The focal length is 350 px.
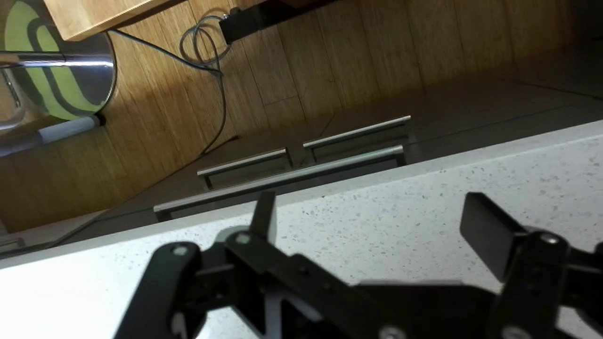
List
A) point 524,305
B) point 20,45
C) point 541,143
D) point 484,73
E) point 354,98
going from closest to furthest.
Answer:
point 524,305
point 541,143
point 484,73
point 354,98
point 20,45

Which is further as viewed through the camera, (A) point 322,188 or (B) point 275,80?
(B) point 275,80

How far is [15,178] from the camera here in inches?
64.12

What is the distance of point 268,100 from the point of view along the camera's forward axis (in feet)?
4.139

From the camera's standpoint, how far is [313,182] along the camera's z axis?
400 mm

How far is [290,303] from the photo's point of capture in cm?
8.7

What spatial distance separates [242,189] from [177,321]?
1.176 ft

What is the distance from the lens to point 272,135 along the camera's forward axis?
3.480 ft

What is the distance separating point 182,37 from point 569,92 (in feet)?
3.871

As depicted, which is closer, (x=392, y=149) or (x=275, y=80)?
(x=392, y=149)

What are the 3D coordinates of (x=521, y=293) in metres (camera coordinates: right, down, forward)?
(0.053, 0.030, 0.084)

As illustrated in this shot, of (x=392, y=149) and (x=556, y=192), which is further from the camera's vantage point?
(x=392, y=149)

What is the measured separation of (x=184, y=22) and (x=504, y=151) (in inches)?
47.91

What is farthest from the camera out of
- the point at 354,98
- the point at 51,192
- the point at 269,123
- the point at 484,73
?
the point at 51,192

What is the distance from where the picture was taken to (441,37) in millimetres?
1084

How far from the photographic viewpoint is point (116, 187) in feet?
4.998

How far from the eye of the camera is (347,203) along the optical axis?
33.2cm

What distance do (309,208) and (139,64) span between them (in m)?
1.253

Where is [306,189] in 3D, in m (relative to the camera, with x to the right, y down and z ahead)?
(0.003, 0.020, 0.388)

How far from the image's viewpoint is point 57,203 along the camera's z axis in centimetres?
162.1

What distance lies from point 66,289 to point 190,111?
0.986 m

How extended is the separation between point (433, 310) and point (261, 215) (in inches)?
2.77

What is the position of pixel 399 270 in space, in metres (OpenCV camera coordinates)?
(0.095, 0.099, 0.343)
